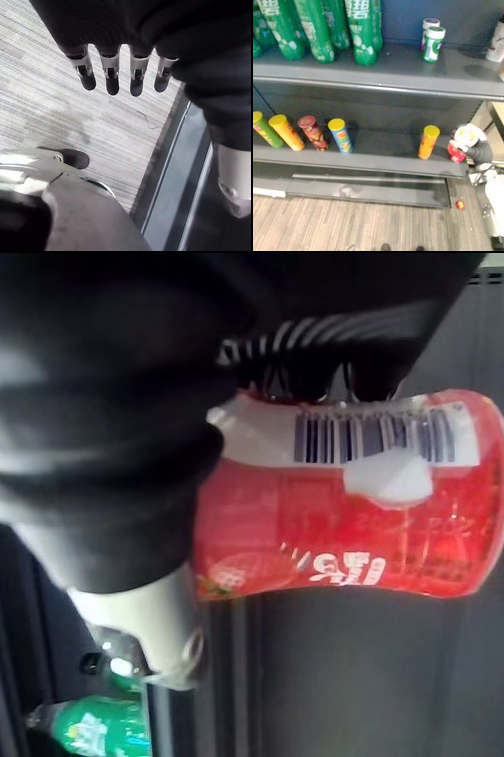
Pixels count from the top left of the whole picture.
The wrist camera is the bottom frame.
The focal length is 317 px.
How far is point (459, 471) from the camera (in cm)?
7.7
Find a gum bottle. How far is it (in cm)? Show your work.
Location: (370, 525)
Edges: (354, 404), (356, 585)
Size in the image = √((356 - 354)² + (585 - 404)²) = 181 px
True size ≈ 5.0 cm
Depth = focal length × true size / size in the image = 317 × 5.0 / 181 = 8.8 cm
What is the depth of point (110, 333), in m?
0.039
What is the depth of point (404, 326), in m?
0.068
